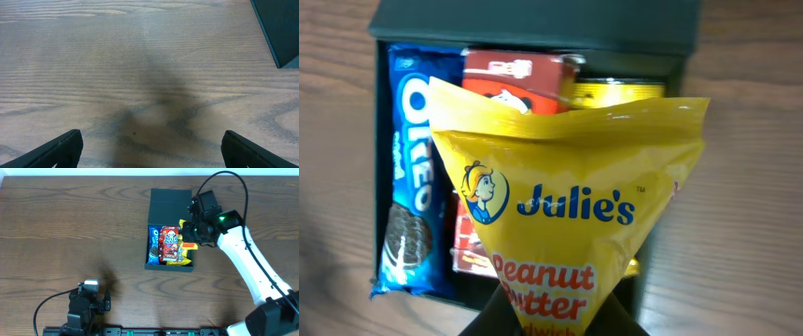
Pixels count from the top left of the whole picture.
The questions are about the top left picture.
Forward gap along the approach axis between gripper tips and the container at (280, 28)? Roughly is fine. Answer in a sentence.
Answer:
The forward offset of the container at (280, 28) from the gripper's fingertips along the gripper's pointing direction is 15 cm.
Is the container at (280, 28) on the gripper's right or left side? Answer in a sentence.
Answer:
Relative to my fingers, the container at (280, 28) is on my right.
